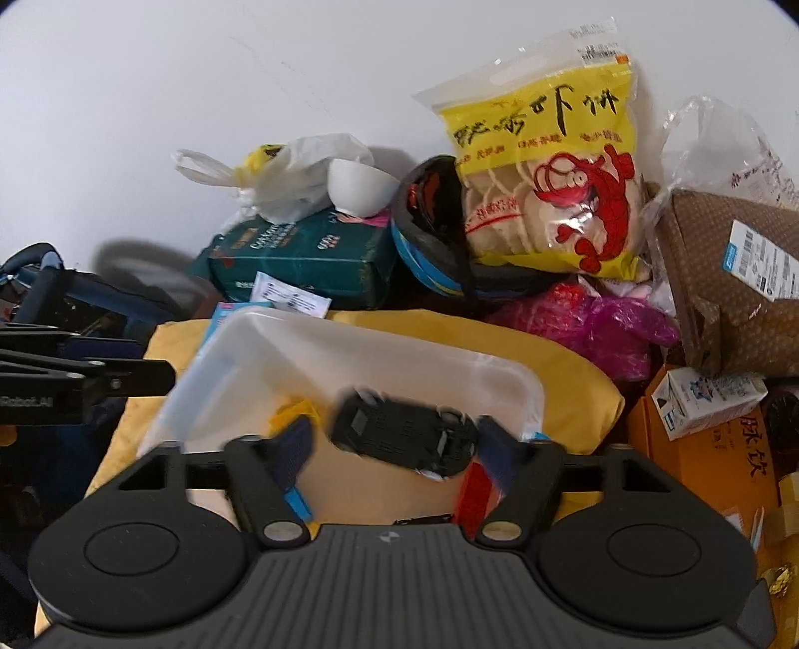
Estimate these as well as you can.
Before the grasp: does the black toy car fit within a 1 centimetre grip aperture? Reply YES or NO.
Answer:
NO.
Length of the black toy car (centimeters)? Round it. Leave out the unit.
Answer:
5
